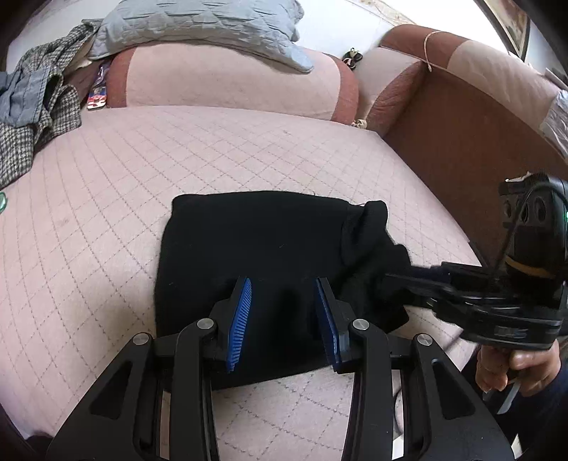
[INFO] range to the surface at column 455, row 273: 13.5 cm
[INFO] range to the surface at column 136, row 222: 19.4 cm
[INFO] range to the surface at column 212, row 220: 14.4 cm
[INFO] range to the surface at column 450, row 342: 18.1 cm
[INFO] range to the surface at column 388, row 355: 5.7 cm
[INFO] range to the surface at column 451, row 244: 31.6 cm
[INFO] real distance the surface at column 455, row 273 to the surface at column 218, row 296: 17.9 cm
[INFO] distance camera to the surface at column 218, row 296: 11.3 cm
